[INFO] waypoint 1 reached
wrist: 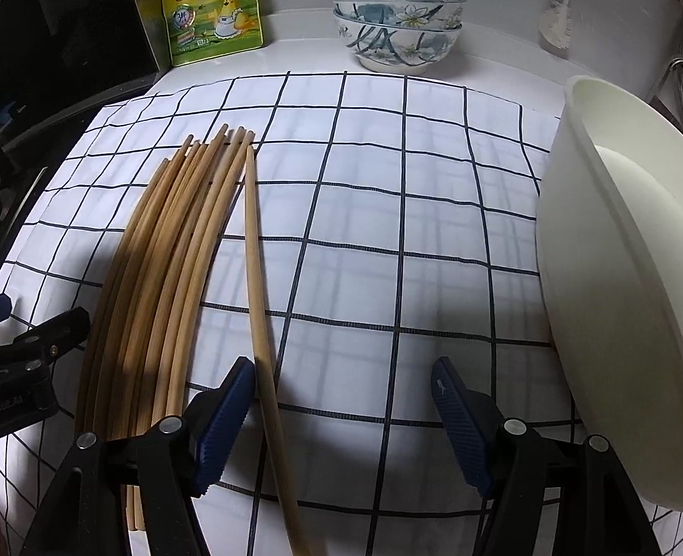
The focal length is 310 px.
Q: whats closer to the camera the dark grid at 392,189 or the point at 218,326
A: Pretty sure it's the point at 218,326.
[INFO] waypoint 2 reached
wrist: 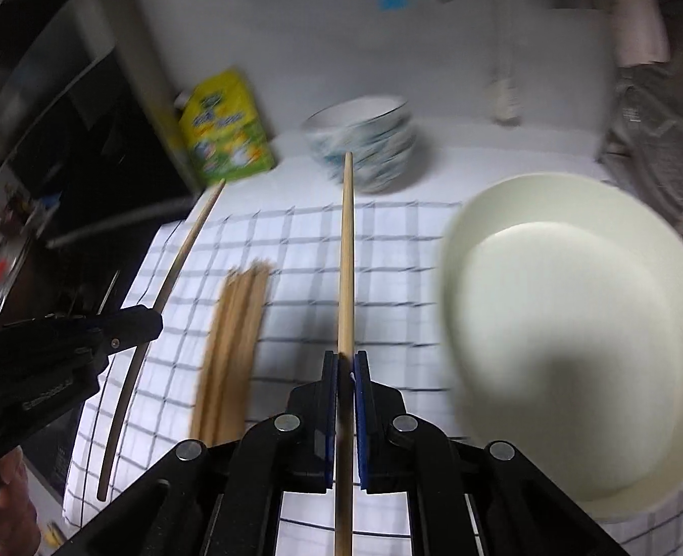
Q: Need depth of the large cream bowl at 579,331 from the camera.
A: It's about 7.8 in away.
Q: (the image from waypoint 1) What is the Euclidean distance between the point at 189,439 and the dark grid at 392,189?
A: It comes to 6.0 in.
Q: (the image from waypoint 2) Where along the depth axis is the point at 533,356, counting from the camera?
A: About 7.8 in from the camera.
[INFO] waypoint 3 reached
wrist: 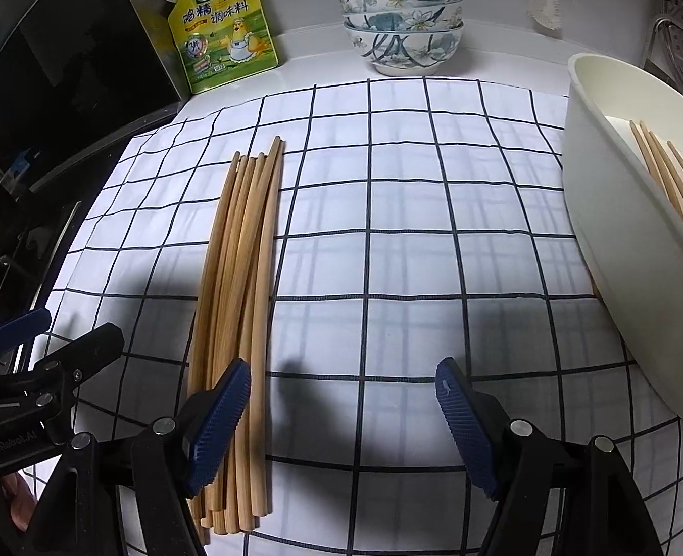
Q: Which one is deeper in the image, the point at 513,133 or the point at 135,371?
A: The point at 513,133, it's more distant.
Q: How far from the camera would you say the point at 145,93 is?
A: About 11.6 in from the camera.
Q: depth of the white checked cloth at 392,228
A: The white checked cloth at 392,228 sits about 6.5 in away.
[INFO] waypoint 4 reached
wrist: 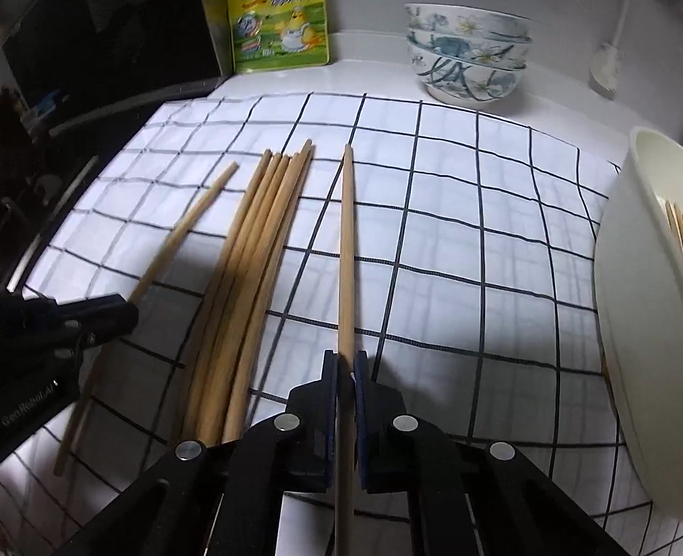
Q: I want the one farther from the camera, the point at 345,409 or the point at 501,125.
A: It would be the point at 501,125.
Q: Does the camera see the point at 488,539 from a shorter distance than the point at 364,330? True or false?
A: true
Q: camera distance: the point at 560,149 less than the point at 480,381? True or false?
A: false
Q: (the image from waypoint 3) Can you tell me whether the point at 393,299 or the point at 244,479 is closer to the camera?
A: Should be the point at 244,479.
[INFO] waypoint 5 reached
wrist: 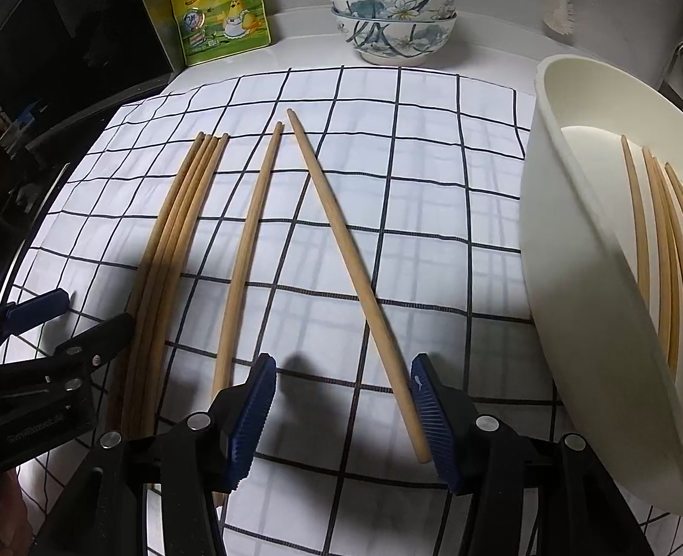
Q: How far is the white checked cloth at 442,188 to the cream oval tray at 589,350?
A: That's roughly 4.8 in.
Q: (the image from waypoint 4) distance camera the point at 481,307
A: It's roughly 5.6 in from the lens.
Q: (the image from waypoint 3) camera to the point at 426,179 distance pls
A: It's 7.1 in away.
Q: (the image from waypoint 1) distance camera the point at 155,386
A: It's roughly 4.6 in from the lens.
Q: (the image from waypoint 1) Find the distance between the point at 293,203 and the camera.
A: Around 6.4 in.
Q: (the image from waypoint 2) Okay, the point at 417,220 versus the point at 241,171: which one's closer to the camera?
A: The point at 417,220, I think.
